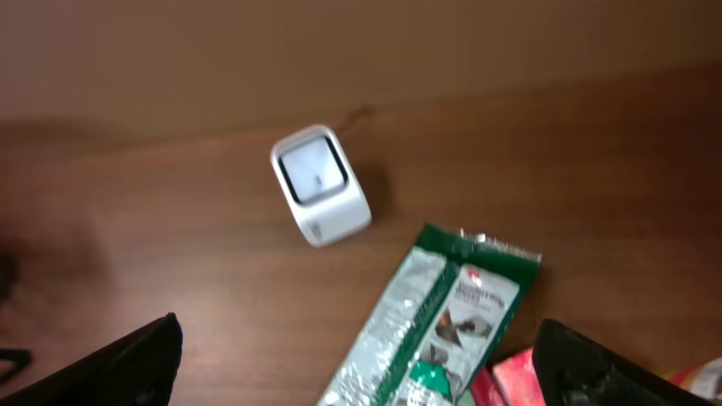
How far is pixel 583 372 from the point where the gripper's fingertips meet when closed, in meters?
0.051

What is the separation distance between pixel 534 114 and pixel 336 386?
445mm

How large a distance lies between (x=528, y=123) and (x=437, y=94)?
0.460 feet

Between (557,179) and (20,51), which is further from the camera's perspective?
(20,51)

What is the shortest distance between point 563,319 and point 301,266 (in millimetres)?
305

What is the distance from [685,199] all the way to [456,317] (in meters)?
0.307

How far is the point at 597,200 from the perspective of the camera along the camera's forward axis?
0.438 meters

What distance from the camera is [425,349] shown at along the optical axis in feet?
1.177

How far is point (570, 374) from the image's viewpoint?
3.11 inches

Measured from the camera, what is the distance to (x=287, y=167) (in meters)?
0.458

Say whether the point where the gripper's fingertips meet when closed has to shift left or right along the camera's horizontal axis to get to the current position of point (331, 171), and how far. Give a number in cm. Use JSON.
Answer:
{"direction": "left", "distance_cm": 3.2}

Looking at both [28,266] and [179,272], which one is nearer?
[179,272]

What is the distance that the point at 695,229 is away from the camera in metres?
0.397

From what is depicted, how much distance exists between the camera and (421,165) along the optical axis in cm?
51.9

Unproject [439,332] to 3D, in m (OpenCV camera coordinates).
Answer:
(0.082, 0.130, 0.364)

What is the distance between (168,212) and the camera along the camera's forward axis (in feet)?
1.874

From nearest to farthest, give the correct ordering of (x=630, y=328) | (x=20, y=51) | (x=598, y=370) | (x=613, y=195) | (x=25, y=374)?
(x=598, y=370) → (x=630, y=328) → (x=613, y=195) → (x=25, y=374) → (x=20, y=51)

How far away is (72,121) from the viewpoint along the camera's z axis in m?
0.625

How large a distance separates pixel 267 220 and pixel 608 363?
0.487 metres

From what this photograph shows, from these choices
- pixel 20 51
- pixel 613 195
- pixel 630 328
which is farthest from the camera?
pixel 20 51

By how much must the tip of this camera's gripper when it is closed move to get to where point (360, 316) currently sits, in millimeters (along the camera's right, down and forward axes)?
(4, 98, 329)

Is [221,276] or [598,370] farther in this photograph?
[221,276]

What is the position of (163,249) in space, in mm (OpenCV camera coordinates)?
(-286, 70, 536)

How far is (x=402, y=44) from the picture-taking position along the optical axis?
1.611 feet

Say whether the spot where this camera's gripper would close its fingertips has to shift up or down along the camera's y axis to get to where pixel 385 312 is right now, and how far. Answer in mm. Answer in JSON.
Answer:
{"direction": "down", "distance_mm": 87}

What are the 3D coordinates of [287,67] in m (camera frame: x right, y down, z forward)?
(-0.101, -0.194, 0.525)

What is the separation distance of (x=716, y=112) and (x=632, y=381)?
59.6cm
